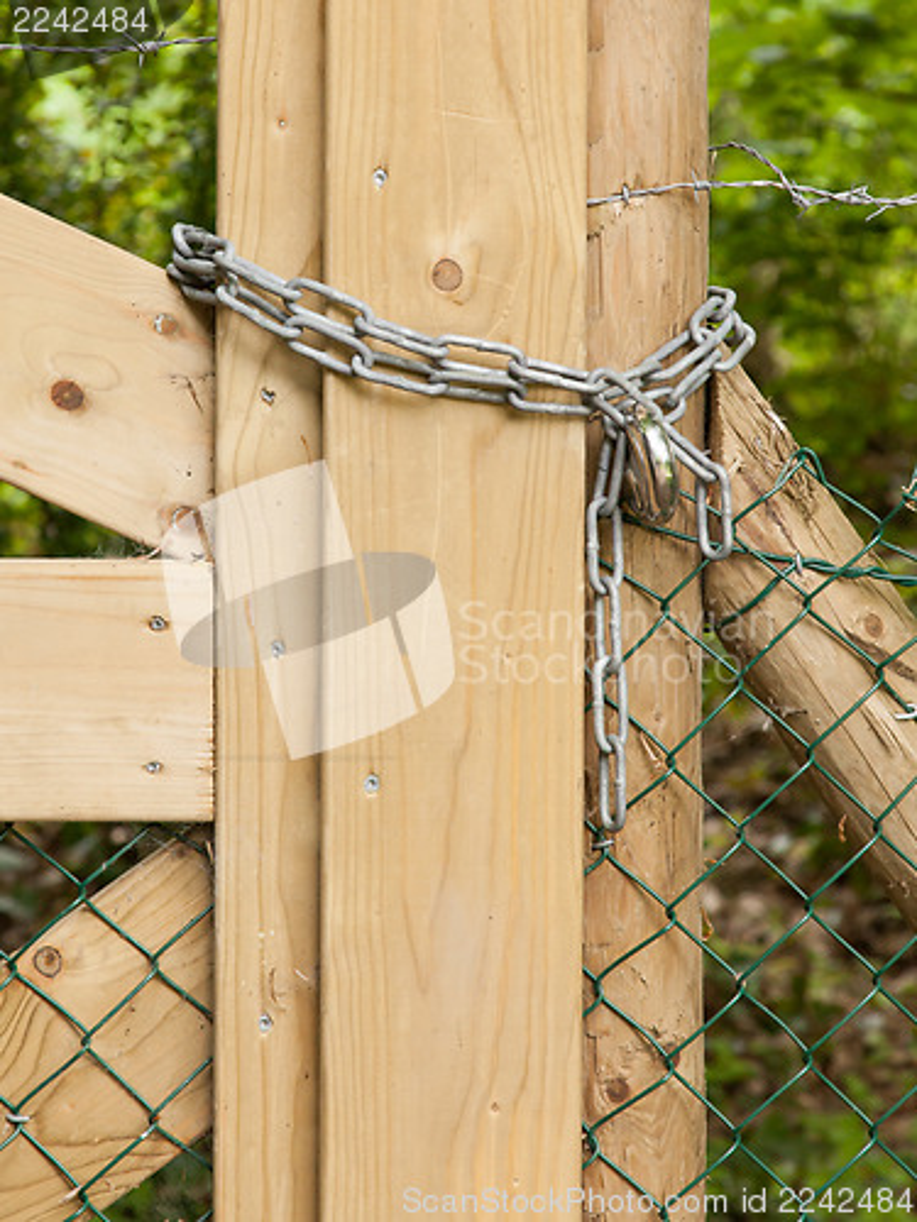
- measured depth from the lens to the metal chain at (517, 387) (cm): 102
